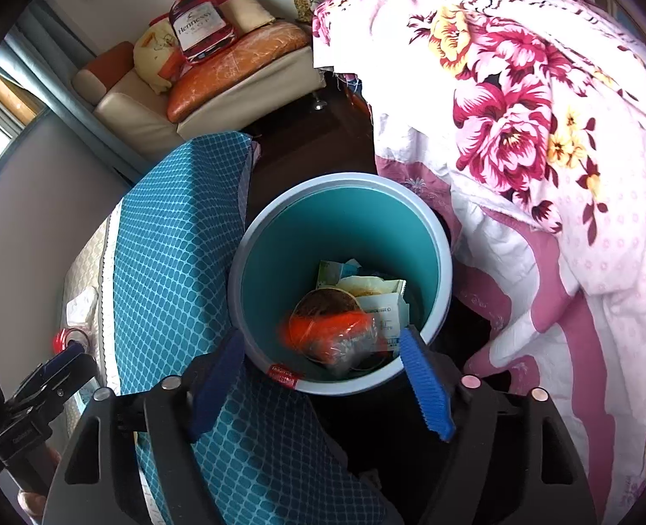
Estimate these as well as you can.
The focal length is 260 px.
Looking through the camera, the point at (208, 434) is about 17.0 cm away.
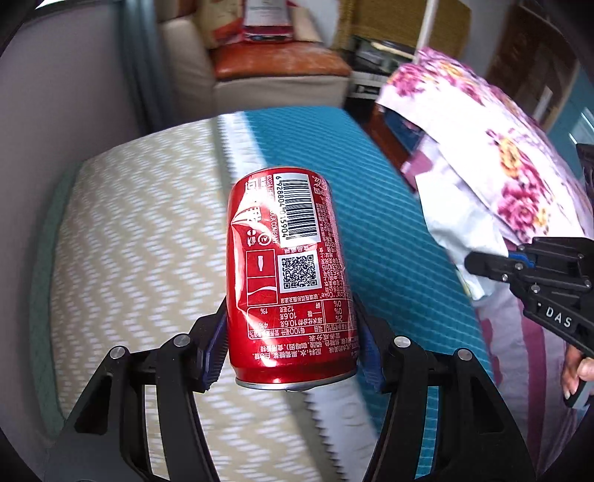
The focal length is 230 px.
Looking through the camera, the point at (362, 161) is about 30.9 cm away.
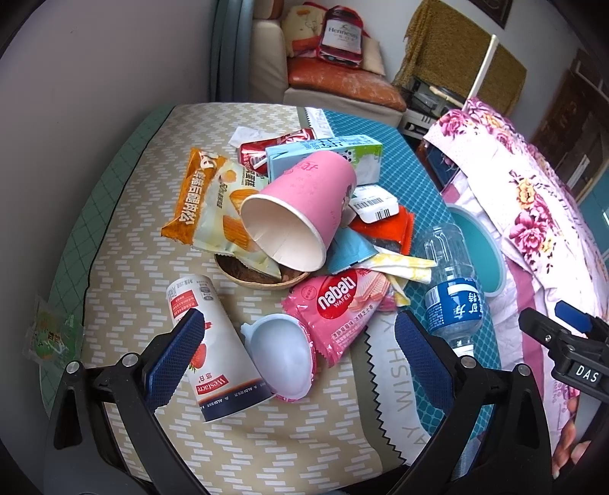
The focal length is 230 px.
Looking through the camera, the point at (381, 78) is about 109.8 cm away.
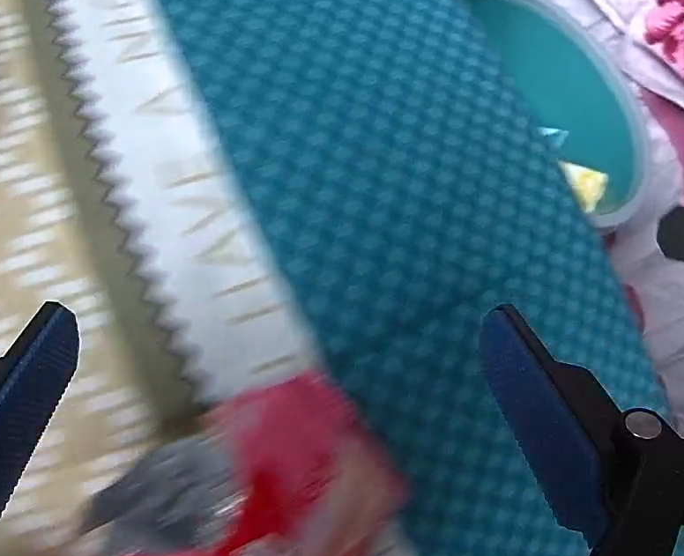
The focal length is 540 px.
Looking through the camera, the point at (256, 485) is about 14.2 cm away.
